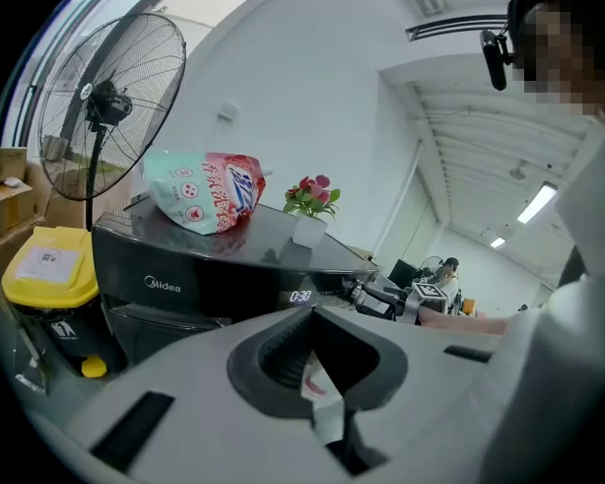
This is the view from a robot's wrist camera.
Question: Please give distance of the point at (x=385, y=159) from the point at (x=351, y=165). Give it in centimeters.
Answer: ~53.7 cm

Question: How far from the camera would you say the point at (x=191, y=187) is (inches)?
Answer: It's about 6.5 in away.

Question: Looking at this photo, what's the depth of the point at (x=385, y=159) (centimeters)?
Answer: The depth is 130.1 cm.

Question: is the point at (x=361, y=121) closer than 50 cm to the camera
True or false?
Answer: false

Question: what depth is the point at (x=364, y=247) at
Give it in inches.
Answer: Estimated at 68.8 in.

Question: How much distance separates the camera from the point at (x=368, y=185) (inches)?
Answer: 52.4 in.

